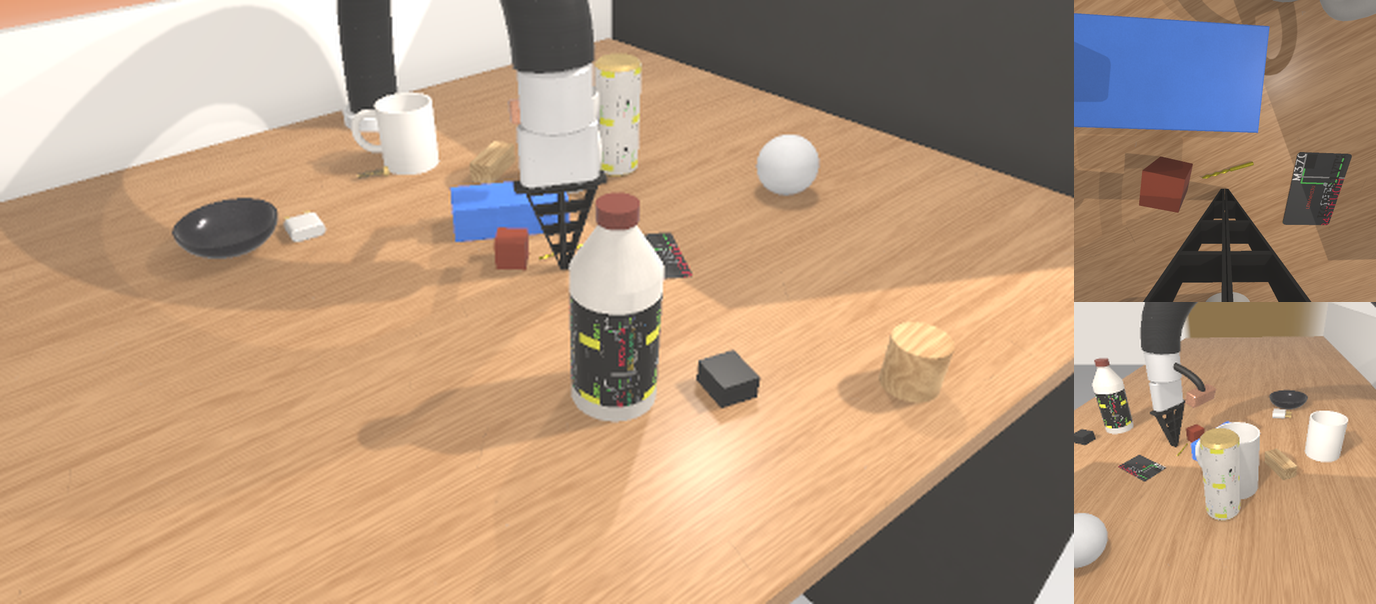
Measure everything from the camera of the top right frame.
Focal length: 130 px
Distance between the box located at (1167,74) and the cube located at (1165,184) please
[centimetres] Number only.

7.2

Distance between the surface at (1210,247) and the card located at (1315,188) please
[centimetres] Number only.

13.6

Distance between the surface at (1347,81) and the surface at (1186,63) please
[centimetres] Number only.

12.9

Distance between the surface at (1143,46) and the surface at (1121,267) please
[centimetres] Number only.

23.4

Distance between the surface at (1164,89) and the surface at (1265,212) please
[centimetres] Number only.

14.6

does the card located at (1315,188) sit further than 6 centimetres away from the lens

Yes.

